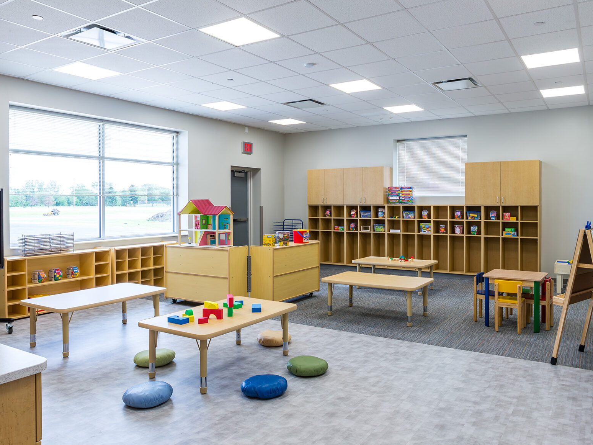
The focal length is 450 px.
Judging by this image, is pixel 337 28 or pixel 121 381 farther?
pixel 337 28

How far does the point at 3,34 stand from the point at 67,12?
1.00 meters

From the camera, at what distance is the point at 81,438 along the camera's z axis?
9.11ft

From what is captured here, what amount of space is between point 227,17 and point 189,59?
1.33 meters

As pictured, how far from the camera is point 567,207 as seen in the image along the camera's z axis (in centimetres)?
789

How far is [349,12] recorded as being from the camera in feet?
13.2

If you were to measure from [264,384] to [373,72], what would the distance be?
4.22 m

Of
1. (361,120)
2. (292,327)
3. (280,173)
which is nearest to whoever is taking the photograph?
(292,327)

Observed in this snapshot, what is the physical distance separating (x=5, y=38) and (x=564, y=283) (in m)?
8.50

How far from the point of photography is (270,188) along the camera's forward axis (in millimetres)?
10735

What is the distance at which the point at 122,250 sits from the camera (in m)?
7.04

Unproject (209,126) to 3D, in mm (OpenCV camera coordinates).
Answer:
(-1713, -1894, 8925)

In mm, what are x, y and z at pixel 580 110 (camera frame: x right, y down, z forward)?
(4987, -1959, 7745)

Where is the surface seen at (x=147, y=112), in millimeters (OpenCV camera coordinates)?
(-2561, -1900, 7832)

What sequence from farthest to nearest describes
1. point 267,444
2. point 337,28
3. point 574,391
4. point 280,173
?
1. point 280,173
2. point 337,28
3. point 574,391
4. point 267,444

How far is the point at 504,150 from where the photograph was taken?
8438mm

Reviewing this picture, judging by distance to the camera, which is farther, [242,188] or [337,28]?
[242,188]

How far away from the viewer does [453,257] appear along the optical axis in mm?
8941

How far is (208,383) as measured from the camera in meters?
3.59

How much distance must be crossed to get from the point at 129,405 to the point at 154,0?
3216 millimetres

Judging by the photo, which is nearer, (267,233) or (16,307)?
(16,307)

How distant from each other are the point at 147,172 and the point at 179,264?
2447 mm

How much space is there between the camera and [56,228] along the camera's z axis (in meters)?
6.71
